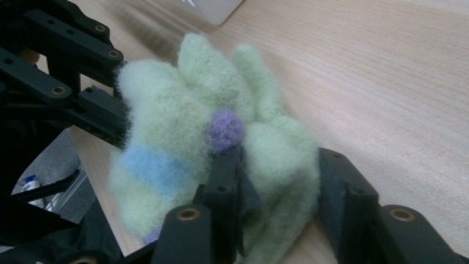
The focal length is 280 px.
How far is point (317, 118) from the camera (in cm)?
12.7
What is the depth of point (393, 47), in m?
0.123
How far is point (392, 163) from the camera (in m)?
0.104
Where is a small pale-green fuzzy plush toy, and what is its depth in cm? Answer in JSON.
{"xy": [178, 97], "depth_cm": 8.6}
